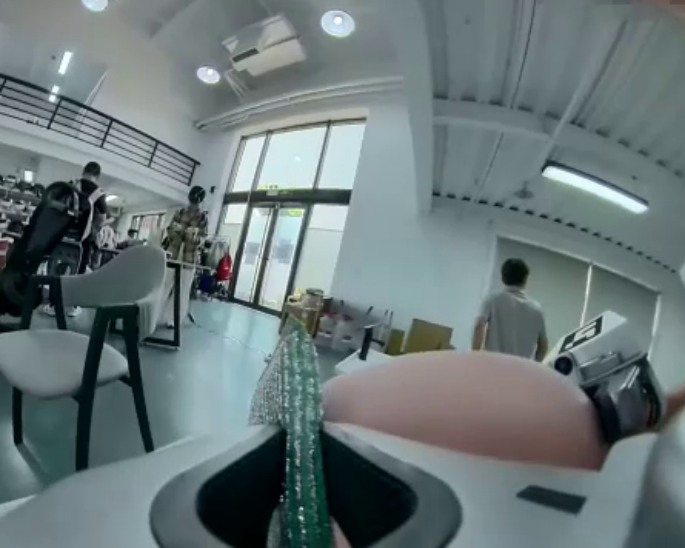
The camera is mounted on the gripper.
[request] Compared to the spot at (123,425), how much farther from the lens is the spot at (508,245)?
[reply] 2.65 metres
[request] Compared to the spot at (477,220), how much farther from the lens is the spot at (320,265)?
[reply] 0.72 metres
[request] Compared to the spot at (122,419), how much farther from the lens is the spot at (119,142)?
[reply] 2.43 metres
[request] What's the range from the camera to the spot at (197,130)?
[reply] 4.67 metres
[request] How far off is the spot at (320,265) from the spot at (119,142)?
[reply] 4.75 metres
